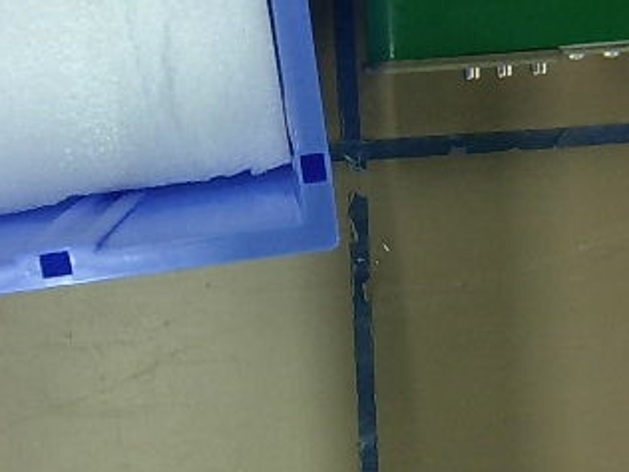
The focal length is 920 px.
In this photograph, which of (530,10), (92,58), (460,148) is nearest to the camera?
(530,10)

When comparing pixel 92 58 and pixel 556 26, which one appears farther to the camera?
pixel 92 58

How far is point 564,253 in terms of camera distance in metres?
0.477

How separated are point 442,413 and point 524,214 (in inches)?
4.50

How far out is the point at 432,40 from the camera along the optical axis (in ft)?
1.256

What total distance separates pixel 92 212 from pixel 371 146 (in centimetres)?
14.3

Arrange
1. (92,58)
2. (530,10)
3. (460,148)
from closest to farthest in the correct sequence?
1. (530,10)
2. (92,58)
3. (460,148)

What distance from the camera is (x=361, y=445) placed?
19.36 inches

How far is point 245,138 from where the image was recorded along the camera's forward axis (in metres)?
0.425

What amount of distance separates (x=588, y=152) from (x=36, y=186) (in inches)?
10.60

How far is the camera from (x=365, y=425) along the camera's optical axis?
0.490 m

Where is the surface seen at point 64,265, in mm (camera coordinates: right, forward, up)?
(-88, 325, -11)

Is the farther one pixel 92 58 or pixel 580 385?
pixel 580 385

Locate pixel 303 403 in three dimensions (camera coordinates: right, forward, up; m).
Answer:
(-0.006, 0.486, -0.089)

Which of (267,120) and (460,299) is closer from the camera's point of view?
(267,120)

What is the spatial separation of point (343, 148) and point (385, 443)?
0.524 feet

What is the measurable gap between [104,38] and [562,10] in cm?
19.7

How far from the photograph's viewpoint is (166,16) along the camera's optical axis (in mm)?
415

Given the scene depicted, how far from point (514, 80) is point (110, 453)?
0.931 feet

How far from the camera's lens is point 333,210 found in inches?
12.82

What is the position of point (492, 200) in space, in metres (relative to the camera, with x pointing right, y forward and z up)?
(0.091, 0.471, 0.018)

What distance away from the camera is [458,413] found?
19.33 inches

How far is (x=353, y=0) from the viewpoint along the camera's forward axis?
0.449 m
